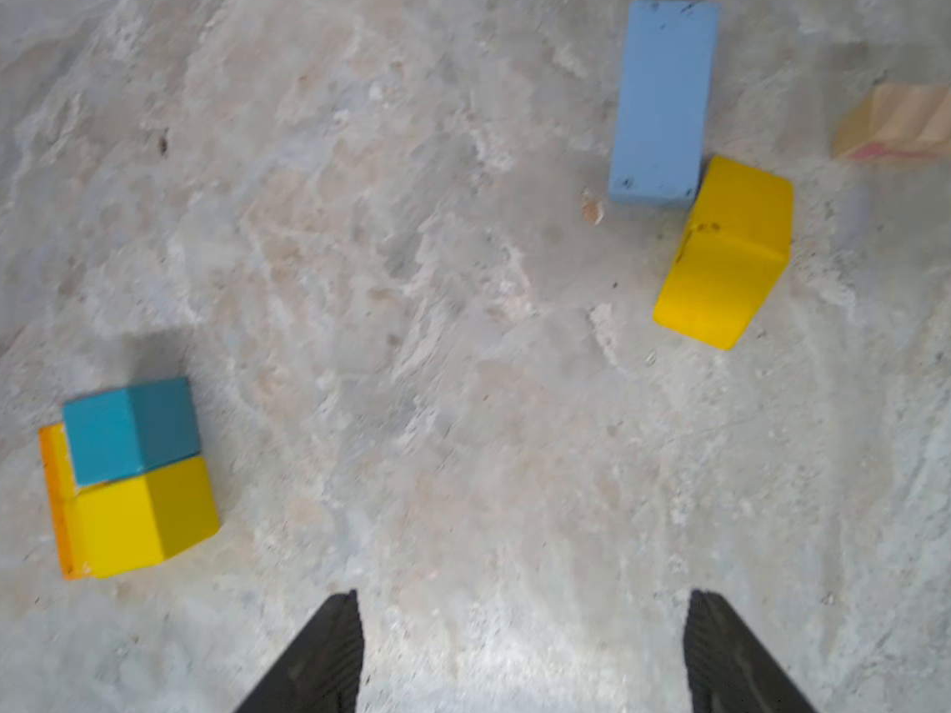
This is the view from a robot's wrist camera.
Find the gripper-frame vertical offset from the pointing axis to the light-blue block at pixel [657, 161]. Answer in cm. Up 4.4 cm.
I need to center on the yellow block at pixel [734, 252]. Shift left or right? Right.
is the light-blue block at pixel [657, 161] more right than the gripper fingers Yes.
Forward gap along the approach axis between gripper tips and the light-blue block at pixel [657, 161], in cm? ~12.4 cm.
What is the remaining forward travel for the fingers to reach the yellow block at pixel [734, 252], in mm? ~96 mm.
